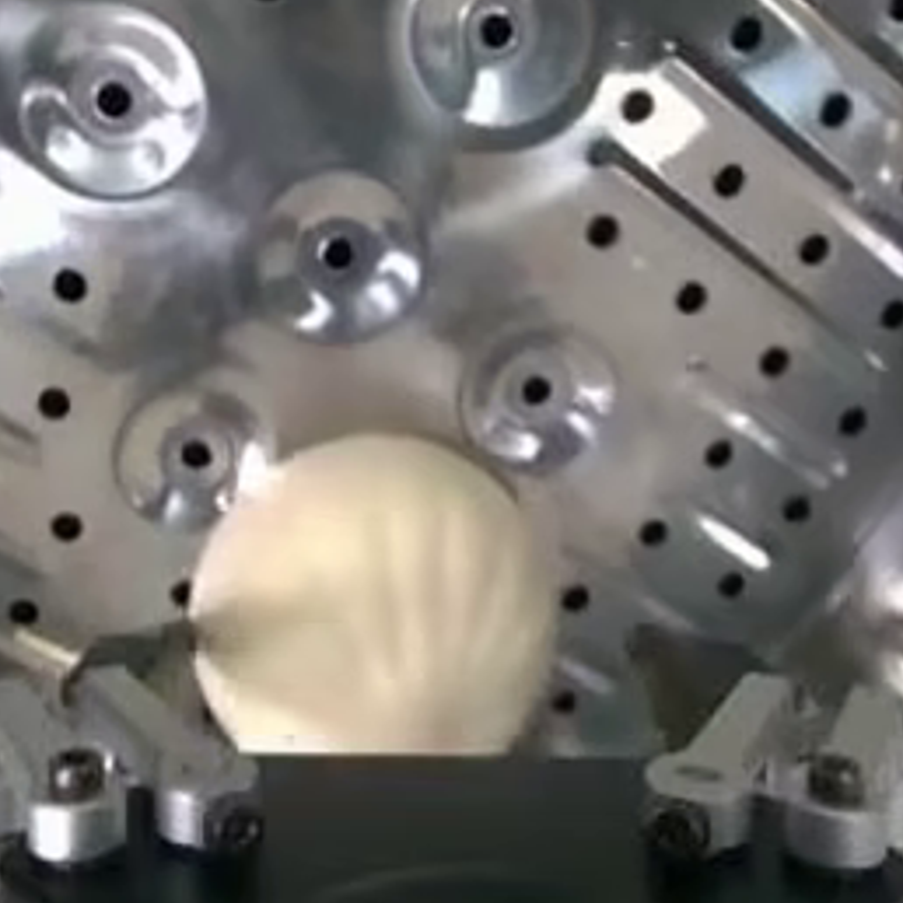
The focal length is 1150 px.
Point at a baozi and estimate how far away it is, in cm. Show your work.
Location: (369, 603)
Edges: (197, 595), (558, 595)
Size in pixels = 558 − 197 = 361 px
Physical size ≈ 7.8 cm
Distance from the camera = focal length × physical size ÷ size in pixels = 1150 × 7.8 ÷ 361 = 24.8 cm
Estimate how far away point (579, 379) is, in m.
0.244
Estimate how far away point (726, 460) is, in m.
0.255
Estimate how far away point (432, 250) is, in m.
0.230
